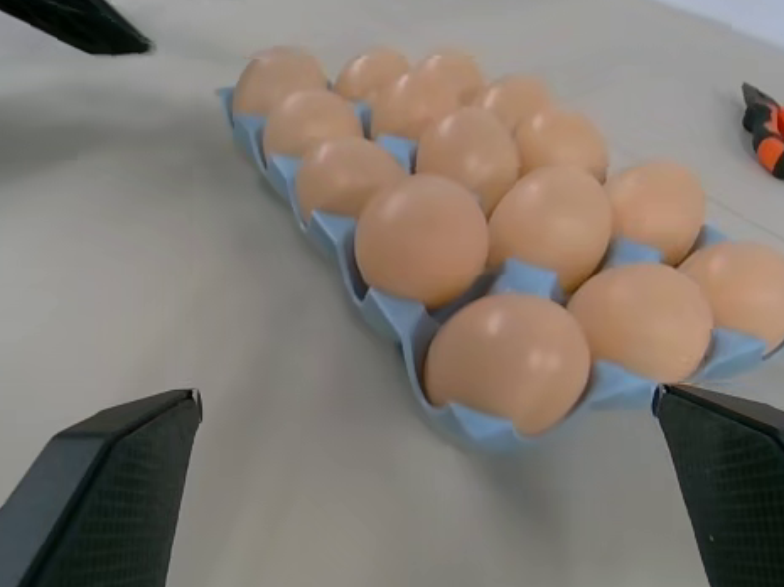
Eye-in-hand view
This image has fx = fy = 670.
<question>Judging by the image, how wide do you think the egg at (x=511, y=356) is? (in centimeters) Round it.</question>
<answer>about 4 cm</answer>
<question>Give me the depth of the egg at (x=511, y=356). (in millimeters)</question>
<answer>about 176 mm</answer>
